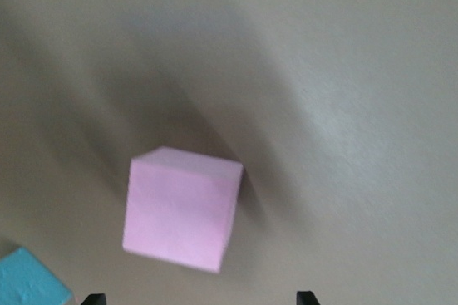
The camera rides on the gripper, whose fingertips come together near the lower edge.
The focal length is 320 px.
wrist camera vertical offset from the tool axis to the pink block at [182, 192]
Up 1.9 inches
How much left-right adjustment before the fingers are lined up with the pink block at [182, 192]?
Left 0.5 inches
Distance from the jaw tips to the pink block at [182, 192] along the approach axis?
~1.1 inches
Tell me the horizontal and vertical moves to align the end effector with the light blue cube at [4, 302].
Left 6.0 inches, down 1.7 inches
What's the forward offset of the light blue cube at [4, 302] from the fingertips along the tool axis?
~2.9 inches
